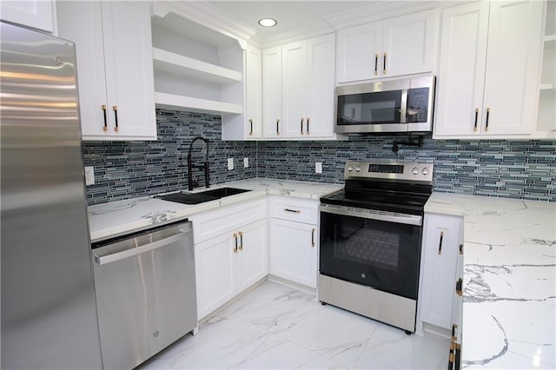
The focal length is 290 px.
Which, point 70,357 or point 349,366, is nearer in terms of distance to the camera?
point 70,357

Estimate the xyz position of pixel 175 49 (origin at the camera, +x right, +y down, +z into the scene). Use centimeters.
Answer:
(-83, -110, 235)

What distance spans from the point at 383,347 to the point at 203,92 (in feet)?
8.10

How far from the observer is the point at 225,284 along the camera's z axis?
2234mm

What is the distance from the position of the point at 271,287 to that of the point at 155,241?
135cm

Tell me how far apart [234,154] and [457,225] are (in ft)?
6.79

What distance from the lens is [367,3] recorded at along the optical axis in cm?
208

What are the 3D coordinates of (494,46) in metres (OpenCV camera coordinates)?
(1.37, -0.88, 1.84)

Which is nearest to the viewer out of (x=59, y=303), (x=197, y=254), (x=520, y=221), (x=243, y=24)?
(x=59, y=303)

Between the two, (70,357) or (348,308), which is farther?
(348,308)

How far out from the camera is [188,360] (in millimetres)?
1808

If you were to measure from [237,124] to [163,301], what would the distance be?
1644mm

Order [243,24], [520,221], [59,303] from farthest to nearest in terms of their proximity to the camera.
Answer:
[243,24] → [520,221] → [59,303]

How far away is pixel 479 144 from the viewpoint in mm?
2164

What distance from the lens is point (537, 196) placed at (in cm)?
203

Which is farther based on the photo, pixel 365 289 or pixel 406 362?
pixel 365 289

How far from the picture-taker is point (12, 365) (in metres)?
1.11

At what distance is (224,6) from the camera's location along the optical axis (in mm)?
2086

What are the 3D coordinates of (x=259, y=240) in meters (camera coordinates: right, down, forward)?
(-0.16, 0.49, 2.56)

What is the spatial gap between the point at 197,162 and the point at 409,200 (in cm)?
179

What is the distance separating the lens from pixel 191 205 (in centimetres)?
192

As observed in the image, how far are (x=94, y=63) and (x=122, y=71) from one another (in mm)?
157

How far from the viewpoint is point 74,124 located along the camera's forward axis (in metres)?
1.17
